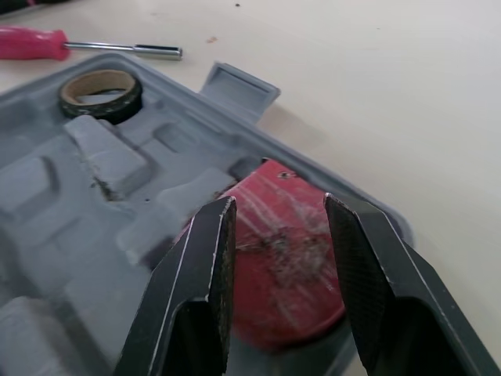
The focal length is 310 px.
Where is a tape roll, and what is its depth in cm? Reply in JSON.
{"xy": [124, 106], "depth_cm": 16.6}
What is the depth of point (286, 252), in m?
0.10
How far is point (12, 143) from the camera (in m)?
0.16
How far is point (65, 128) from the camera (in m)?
0.15
